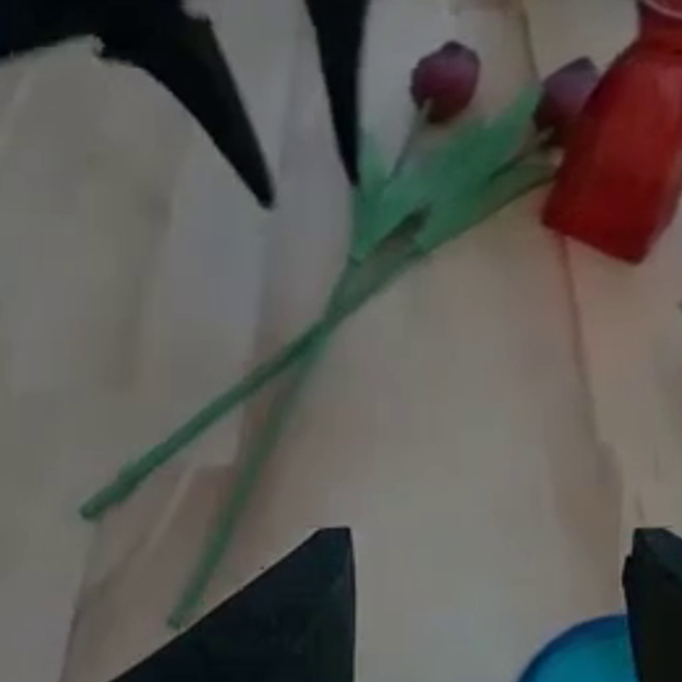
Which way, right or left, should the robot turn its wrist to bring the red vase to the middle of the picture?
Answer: Right.
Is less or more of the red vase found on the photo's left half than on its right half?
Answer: Less.
